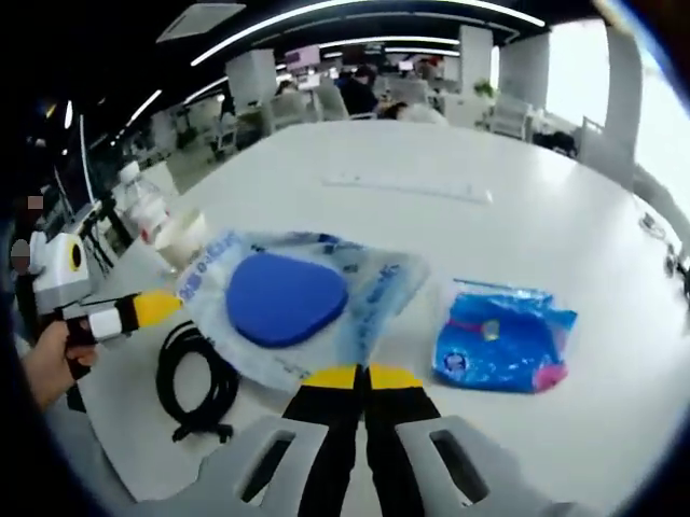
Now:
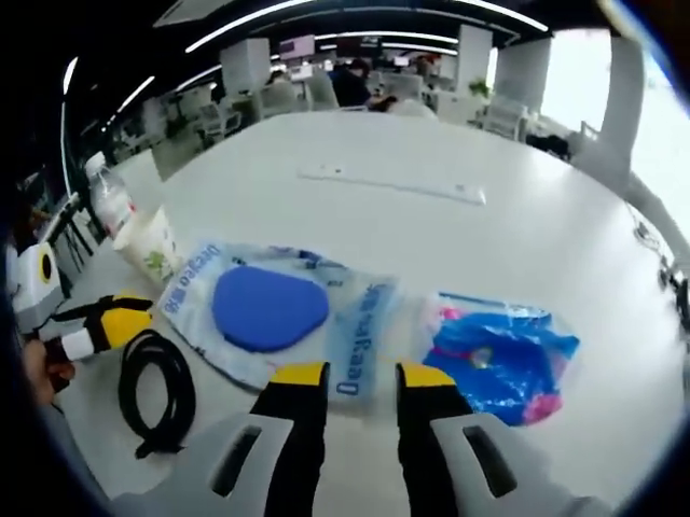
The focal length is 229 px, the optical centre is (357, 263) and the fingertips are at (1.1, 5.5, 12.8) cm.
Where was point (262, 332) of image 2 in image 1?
[275, 324]
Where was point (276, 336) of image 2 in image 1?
[288, 329]
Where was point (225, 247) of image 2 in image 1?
[247, 235]
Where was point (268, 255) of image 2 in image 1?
[287, 241]
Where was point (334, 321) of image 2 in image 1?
[348, 310]
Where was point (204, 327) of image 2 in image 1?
[216, 317]
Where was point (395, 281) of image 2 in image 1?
[410, 267]
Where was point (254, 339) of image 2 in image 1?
[266, 333]
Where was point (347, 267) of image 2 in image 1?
[364, 248]
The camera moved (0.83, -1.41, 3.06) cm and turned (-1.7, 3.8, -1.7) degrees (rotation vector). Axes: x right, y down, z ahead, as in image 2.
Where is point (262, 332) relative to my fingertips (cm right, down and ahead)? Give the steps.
Match in image 1: (275, 324)
Lens distortion: too large to triangulate
Depth by eye ≈ 15.2 cm
Right of the camera ≈ -6.9 cm
Down from the camera ≈ 5.1 cm
From the fingertips = (right, down, depth) - fingertips = (-6.9, 5.1, 15.2) - (1.1, 5.5, 12.8) = (-8.0, -0.4, 2.4) cm
Would closing now pinch that exact spot? no
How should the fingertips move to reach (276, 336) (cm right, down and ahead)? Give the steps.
Match in image 1: (288, 329)
Lens distortion: too large to triangulate
Depth by eye ≈ 15.1 cm
Right of the camera ≈ -5.8 cm
Down from the camera ≈ 5.3 cm
From the fingertips = (right, down, depth) - fingertips = (-5.8, 5.3, 15.1) - (1.1, 5.5, 12.8) = (-6.9, -0.2, 2.3) cm
Would closing now pinch that exact spot? no
